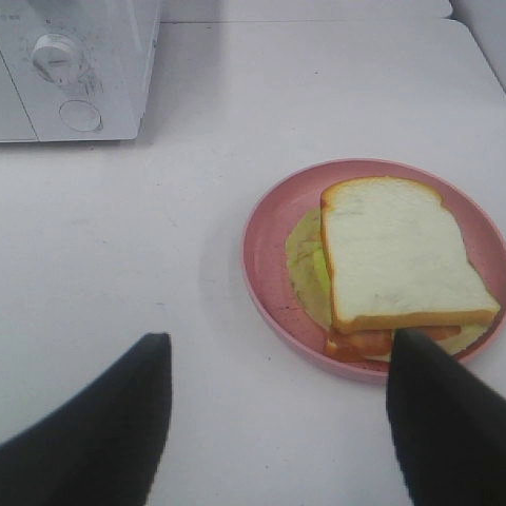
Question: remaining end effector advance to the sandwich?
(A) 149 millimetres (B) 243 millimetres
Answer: (B) 243 millimetres

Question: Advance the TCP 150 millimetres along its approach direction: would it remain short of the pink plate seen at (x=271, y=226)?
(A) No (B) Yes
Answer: (B) Yes

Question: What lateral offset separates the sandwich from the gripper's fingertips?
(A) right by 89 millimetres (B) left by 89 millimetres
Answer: (A) right by 89 millimetres

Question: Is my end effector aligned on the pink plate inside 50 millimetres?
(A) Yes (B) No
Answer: (B) No

